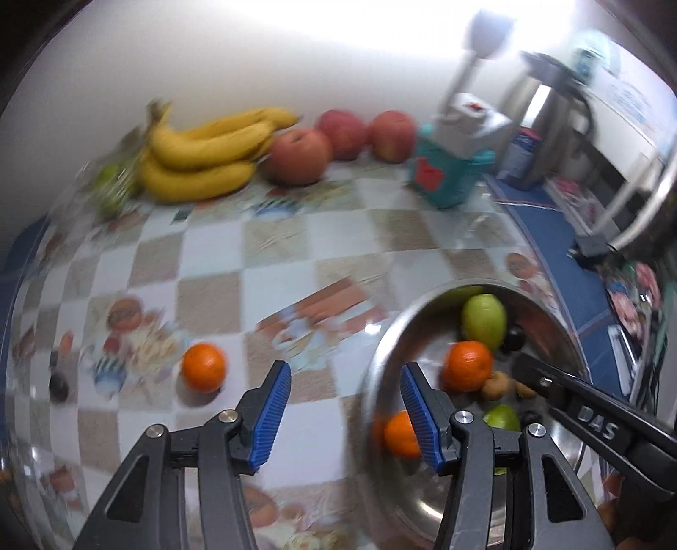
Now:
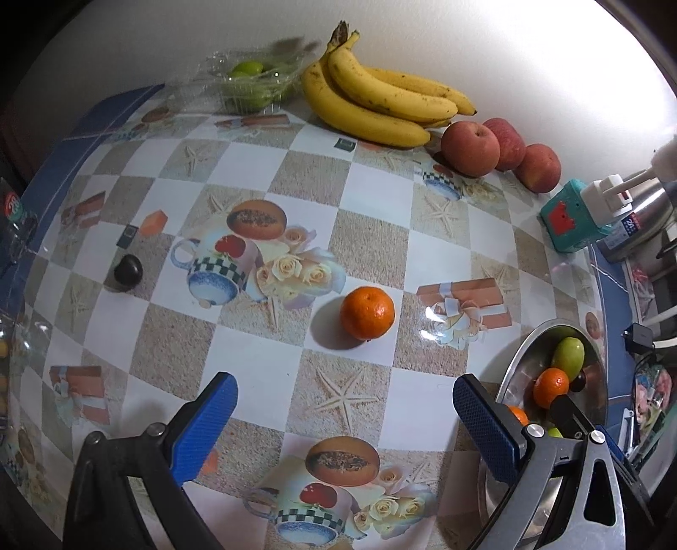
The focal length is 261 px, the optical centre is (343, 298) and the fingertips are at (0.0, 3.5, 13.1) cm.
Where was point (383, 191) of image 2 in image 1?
[214, 244]
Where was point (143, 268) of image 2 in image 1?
[67, 381]
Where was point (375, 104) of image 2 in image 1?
[193, 165]
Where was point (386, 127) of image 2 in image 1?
[208, 181]
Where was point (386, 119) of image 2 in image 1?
[208, 173]
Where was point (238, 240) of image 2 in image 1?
[116, 337]
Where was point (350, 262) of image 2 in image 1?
[194, 324]
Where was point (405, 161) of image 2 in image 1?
[236, 204]
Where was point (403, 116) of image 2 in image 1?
[223, 161]
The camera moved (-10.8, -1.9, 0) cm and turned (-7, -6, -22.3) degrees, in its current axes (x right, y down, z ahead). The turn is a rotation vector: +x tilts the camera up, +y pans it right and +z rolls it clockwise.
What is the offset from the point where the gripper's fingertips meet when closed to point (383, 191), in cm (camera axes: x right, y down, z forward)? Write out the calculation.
Same point in image 1: (214, 244)
Lens distortion: too large to triangulate
Depth by eye ≈ 23.3 cm
Right of the camera ≈ 3.9 cm
Down from the camera ≈ -10.2 cm
From the fingertips = (right, down, depth) − fingertips = (3.9, -10.2, 23.3) − (0.0, 3.5, 13.1) = (3.9, -13.7, 10.2) cm
Is that point where the fingertips would close? no
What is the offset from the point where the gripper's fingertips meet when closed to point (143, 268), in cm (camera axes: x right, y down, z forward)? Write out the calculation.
Same point in image 1: (67, 381)
Lens distortion: too large to triangulate
Depth by eye ≈ 17.5 cm
Right of the camera ≈ -17.2 cm
Down from the camera ≈ -2.6 cm
From the fingertips = (right, down, depth) − fingertips = (-17.2, -2.6, 17.5) − (0.0, 3.5, 13.1) = (-17.2, -6.1, 4.4) cm
Is that point where the fingertips would close? no
